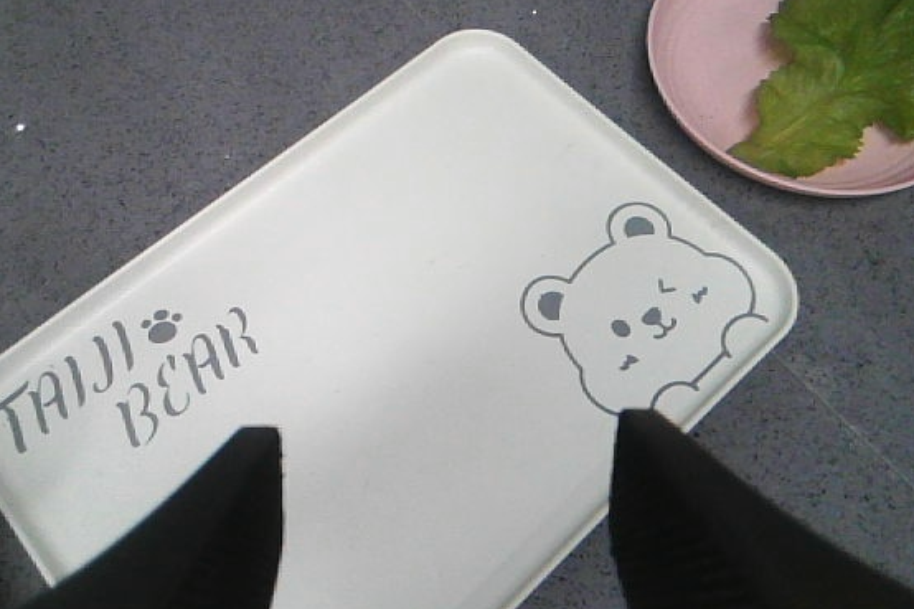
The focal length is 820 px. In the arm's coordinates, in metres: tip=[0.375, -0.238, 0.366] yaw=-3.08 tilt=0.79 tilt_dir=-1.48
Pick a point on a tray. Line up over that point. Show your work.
Tray: at (438, 292)
Where the gripper would land: (444, 577)
Offset right in the image ~ -0.003 m
Offset up in the image ~ 0.141 m
Image right, in the arm's axes = (cos(yaw), sin(yaw)) = (cos(-3.08), sin(-3.08)) = (-0.998, -0.062)
Image up, in the arm's axes = (-sin(yaw), cos(yaw)) = (0.062, -0.998)
Move = offset right * image right + offset up * image up = -0.003 * (-0.998, -0.062) + 0.141 * (0.062, -0.998) = (0.012, -0.141) m
Target = tip + move = (0.375, -0.238) + (0.012, -0.141) = (0.387, -0.379) m
Distance to move = sqrt(0.012**2 + (-0.141)**2) = 0.142 m
Lined up before moving (within 0.02 m)? 0.142 >= 0.02, so no
